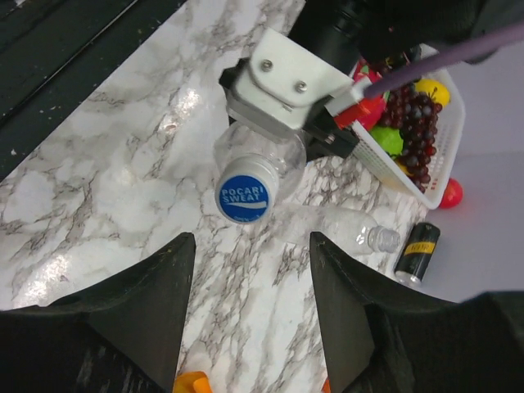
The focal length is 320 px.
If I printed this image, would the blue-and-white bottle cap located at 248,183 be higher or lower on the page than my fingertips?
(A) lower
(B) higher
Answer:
(B) higher
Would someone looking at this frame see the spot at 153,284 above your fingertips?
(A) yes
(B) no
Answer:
(B) no
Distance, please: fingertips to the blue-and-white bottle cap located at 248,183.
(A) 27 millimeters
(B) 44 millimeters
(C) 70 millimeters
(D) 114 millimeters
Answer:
(A) 27 millimeters
